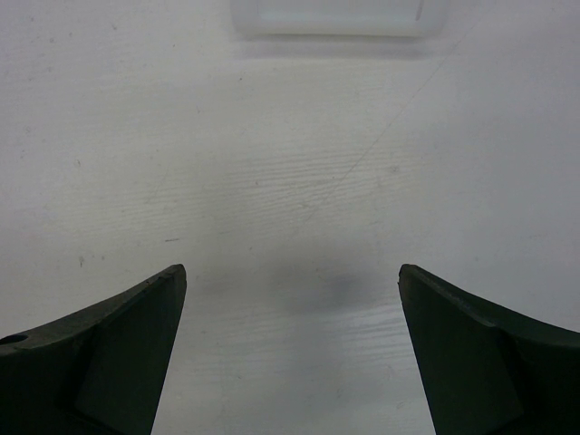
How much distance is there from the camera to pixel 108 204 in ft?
0.770

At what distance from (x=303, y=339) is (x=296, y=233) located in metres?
0.068

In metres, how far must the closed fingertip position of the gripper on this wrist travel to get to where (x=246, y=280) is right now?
0.089

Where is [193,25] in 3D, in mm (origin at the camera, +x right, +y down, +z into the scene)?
(-69, -131, 234)

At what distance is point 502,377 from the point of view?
0.076 meters

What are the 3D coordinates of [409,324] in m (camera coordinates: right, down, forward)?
(0.043, 0.039, 0.138)

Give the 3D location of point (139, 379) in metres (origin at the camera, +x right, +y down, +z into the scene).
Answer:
(-0.047, 0.046, 0.105)

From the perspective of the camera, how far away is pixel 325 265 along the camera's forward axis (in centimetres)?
22.8

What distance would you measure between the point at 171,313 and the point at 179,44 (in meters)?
0.185

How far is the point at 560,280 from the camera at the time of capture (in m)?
0.222

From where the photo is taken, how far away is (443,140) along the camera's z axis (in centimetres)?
22.6

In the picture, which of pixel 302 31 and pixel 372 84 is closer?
pixel 302 31

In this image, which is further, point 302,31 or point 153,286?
point 302,31

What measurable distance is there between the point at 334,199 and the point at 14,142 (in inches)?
8.64

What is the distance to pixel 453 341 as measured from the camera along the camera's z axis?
10.0 cm

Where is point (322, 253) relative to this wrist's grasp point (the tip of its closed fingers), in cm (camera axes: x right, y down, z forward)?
(1.7, 0.1, 7.9)

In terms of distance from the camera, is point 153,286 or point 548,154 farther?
point 548,154

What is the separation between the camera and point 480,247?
224 mm

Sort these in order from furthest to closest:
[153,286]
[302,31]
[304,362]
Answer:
1. [304,362]
2. [302,31]
3. [153,286]

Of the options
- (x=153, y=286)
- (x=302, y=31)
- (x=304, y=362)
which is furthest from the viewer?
(x=304, y=362)

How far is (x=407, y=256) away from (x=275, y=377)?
4.49 inches

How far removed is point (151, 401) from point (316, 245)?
0.445ft

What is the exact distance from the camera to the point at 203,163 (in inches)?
9.14

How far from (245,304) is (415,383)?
0.392ft

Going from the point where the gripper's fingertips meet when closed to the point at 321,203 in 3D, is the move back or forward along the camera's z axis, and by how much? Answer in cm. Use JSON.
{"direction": "forward", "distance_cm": 7.9}

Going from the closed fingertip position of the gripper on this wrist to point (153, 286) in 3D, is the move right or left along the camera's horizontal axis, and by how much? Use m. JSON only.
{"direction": "left", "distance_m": 0.046}

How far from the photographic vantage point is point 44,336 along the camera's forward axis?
7.7cm
